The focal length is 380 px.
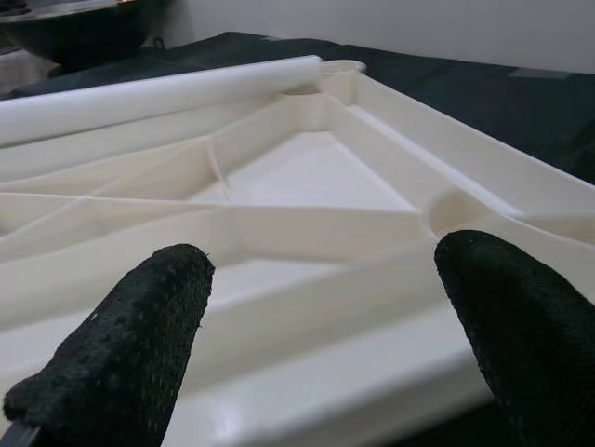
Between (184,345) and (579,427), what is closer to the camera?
(579,427)

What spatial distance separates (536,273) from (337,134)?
0.752ft

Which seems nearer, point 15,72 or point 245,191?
point 245,191

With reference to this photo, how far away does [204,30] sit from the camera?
2.813 ft

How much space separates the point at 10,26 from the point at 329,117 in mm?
879

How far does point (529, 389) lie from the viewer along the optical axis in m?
0.066

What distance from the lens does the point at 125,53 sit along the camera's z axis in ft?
2.734

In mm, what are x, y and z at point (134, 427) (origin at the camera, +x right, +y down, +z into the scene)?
(-27, 33, 61)

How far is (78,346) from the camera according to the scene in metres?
0.058

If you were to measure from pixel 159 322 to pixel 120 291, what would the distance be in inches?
0.40

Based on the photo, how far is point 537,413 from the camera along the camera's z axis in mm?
64

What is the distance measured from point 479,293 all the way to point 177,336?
0.065 metres

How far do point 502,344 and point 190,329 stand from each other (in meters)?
0.066

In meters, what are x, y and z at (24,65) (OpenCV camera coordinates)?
(-0.668, -0.394, 0.888)

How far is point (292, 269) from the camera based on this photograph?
15.9cm

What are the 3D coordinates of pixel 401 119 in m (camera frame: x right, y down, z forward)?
(0.071, -0.075, 0.258)

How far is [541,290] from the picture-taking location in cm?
6.8

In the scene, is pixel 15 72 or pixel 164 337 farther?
pixel 15 72

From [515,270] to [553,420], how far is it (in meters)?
0.027

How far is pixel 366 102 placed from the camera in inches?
11.61

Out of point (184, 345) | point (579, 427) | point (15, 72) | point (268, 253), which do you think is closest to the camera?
point (579, 427)

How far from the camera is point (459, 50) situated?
47.7 centimetres

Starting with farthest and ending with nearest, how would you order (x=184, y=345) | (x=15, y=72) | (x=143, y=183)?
1. (x=15, y=72)
2. (x=143, y=183)
3. (x=184, y=345)
